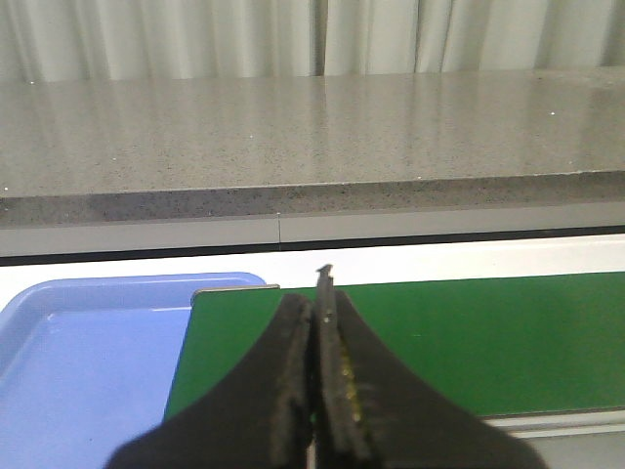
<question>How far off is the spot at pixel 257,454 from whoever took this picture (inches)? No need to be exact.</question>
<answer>2 inches.</answer>
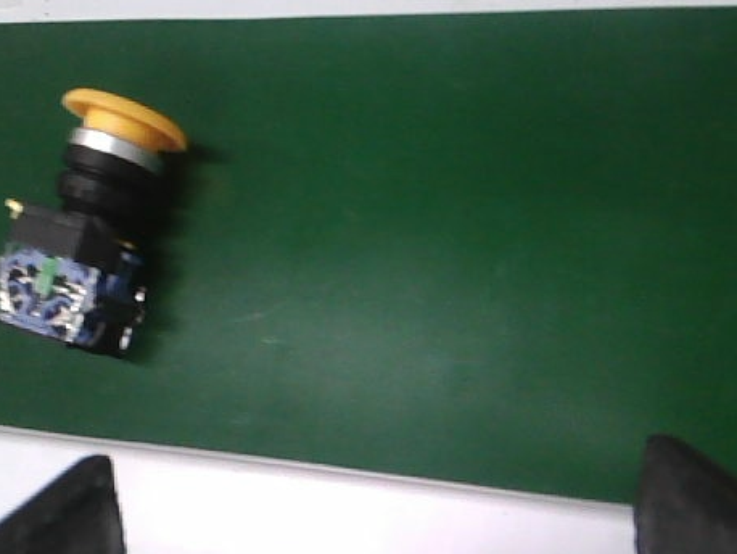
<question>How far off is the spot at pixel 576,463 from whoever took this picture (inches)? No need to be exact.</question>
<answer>9 inches.</answer>
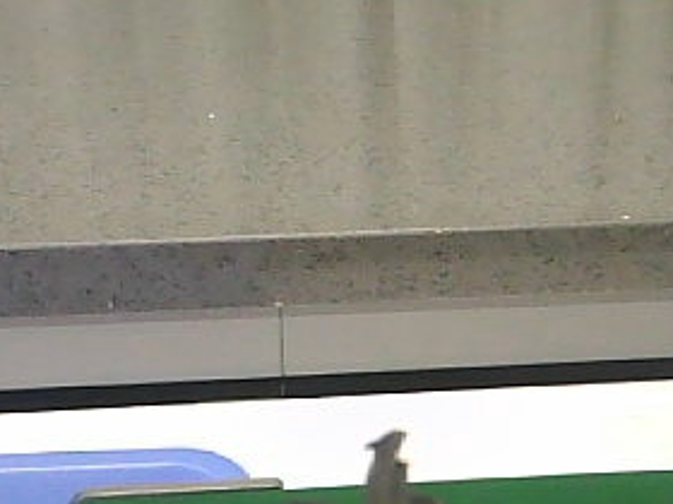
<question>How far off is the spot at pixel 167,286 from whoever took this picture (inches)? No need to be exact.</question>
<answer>23 inches.</answer>
